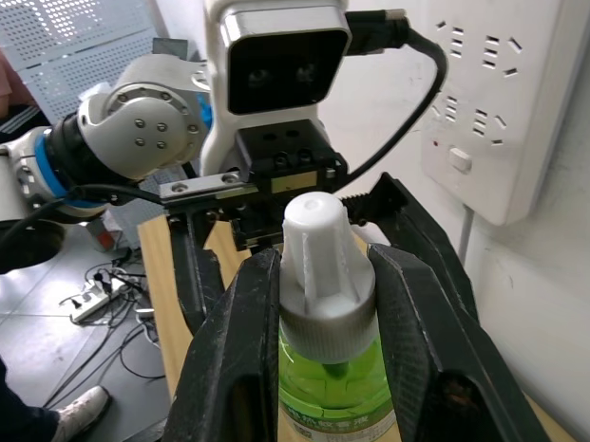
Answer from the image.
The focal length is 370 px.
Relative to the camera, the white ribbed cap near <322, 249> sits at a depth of 0.083 m.
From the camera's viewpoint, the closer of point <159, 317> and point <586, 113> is point <586, 113>.
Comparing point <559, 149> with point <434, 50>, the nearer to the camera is point <434, 50>.
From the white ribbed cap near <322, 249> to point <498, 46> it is 0.187 m.
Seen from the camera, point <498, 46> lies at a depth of 0.200 m.
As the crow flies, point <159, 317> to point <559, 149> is 0.461 m.
